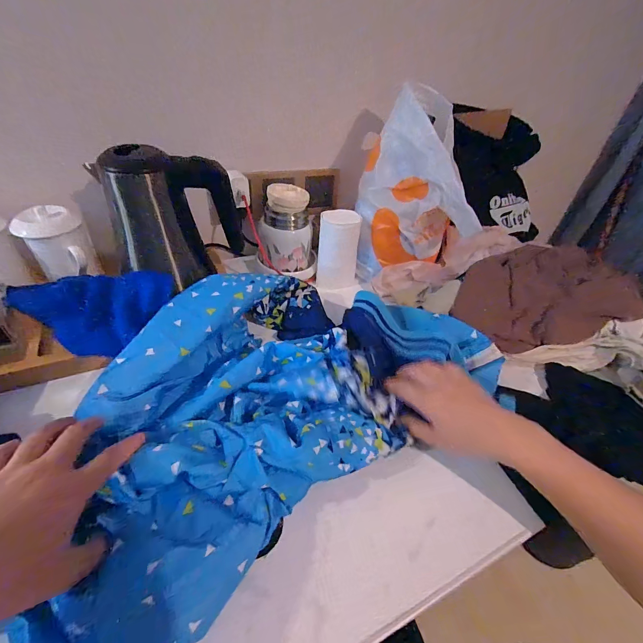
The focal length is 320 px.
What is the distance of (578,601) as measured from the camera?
1.466 feet

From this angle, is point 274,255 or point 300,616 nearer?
point 300,616

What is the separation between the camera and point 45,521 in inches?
9.00

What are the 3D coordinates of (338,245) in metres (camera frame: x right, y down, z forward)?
(0.031, -0.137, 0.577)

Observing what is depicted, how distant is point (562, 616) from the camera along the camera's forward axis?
46.0 centimetres

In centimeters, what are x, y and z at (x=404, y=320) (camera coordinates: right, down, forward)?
(12.7, -0.2, 49.2)

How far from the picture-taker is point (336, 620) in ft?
0.911

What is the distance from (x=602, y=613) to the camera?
0.426 metres

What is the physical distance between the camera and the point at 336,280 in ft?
2.029

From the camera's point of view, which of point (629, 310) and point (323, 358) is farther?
point (629, 310)

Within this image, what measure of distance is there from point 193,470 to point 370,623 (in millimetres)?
205

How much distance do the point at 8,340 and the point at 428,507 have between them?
1.782ft

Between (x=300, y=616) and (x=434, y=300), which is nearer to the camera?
(x=300, y=616)

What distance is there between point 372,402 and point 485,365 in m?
0.195

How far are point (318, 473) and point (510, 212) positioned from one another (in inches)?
26.71

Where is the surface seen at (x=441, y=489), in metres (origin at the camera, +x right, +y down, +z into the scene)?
(0.135, 0.189, 0.363)

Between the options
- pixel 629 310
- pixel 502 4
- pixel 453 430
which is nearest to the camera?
pixel 453 430

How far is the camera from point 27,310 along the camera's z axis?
17.02 inches

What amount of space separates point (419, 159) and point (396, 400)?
1.185 ft

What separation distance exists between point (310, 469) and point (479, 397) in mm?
199

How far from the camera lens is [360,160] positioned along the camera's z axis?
0.650 meters

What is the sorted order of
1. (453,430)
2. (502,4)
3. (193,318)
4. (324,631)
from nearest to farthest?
(324,631) < (453,430) < (193,318) < (502,4)

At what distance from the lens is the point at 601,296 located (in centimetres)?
48.9
